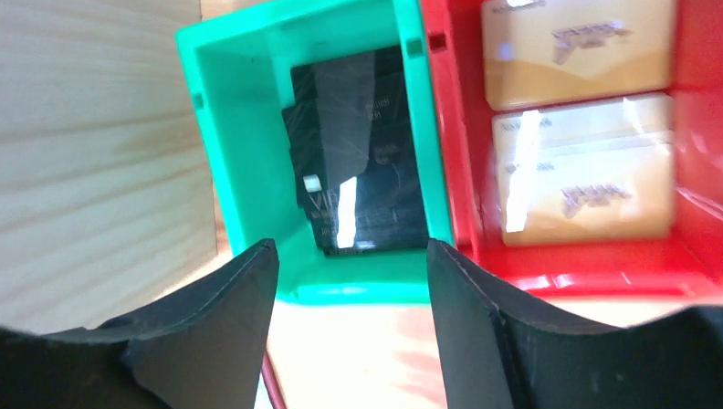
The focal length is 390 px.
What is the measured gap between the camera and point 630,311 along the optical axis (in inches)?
9.51

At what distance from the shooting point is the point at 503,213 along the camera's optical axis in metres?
0.238

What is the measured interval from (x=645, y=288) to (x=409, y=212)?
0.134 metres

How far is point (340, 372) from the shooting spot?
31.9 cm

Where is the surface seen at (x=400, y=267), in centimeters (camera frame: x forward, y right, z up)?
(25.3, 2.5, -4.0)

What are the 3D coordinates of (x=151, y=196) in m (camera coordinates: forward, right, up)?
(0.244, -0.134, 0.005)

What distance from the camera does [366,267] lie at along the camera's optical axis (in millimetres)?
263

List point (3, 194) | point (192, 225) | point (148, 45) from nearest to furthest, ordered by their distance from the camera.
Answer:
1. point (3, 194)
2. point (148, 45)
3. point (192, 225)

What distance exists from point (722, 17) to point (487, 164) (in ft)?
0.368

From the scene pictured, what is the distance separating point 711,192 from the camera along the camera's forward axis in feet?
0.602

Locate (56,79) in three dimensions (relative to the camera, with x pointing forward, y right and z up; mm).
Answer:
(179, -145, 59)

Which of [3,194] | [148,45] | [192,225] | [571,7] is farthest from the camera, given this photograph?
[192,225]

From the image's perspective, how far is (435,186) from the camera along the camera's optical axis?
0.174 meters

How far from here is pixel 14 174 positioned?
0.550 feet

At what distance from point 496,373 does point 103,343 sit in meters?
0.067

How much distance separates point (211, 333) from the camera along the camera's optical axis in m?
0.081

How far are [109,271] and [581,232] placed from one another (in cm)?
27.5

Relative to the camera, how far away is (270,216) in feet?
0.789

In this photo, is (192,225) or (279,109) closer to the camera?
(279,109)

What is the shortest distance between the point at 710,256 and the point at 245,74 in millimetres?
255

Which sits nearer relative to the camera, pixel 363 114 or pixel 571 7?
pixel 571 7

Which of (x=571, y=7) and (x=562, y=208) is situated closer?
(x=571, y=7)

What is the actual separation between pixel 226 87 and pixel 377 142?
0.096 metres
